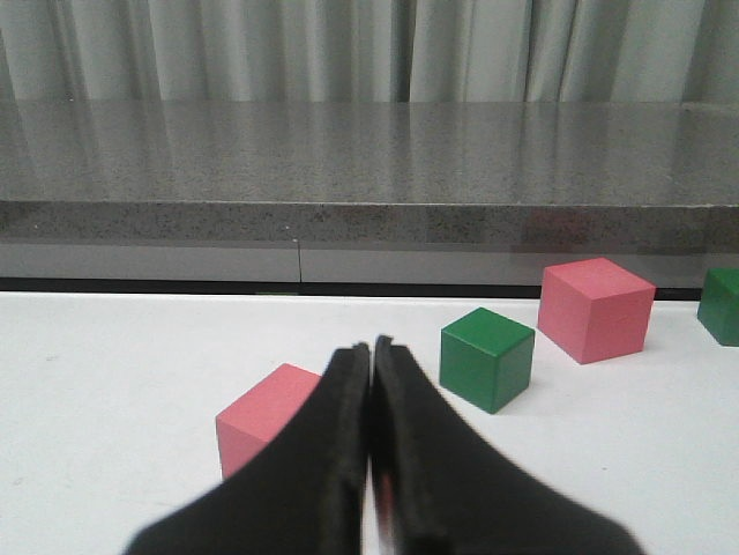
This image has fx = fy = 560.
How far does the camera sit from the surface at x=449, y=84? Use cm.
109.3 centimetres
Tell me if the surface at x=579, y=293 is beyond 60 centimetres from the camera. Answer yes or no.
no
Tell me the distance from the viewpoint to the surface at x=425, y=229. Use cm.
52.2 centimetres
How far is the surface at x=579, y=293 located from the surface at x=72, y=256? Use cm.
47.5 centimetres
